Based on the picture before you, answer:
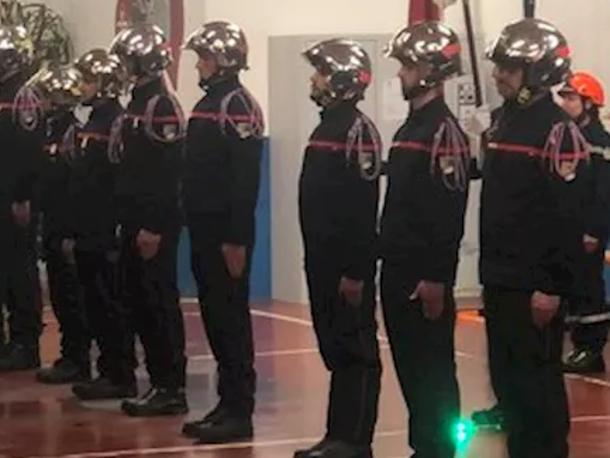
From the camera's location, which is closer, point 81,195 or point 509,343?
point 509,343

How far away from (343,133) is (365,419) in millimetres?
1288

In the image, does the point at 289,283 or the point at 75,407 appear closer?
the point at 75,407

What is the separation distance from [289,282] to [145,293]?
5.79 m

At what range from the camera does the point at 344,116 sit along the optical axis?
30.4 feet

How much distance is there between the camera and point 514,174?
27.1ft

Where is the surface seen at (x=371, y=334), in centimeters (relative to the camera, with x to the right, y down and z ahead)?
(29, 47, 929)

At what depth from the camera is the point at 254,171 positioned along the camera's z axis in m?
10.2

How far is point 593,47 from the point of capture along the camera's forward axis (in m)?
16.0

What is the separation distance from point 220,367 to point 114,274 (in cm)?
159

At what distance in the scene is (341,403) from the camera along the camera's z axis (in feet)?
30.8

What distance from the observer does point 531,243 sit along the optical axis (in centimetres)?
819

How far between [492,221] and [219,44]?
2.47 meters

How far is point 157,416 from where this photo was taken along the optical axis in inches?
428

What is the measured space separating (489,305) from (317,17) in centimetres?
895

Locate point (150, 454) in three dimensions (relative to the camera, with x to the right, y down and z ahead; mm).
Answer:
(-729, 1058, 9799)

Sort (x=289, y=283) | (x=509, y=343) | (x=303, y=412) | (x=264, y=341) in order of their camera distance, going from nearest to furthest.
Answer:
(x=509, y=343), (x=303, y=412), (x=264, y=341), (x=289, y=283)

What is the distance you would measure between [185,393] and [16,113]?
2.34 meters

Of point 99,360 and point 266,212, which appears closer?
point 99,360

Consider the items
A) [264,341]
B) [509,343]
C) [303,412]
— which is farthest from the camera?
[264,341]

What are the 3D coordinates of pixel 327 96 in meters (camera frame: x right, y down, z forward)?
(0.10, -0.59, 9.31)

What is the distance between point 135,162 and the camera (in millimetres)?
10849

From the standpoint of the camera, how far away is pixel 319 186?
9.20 metres
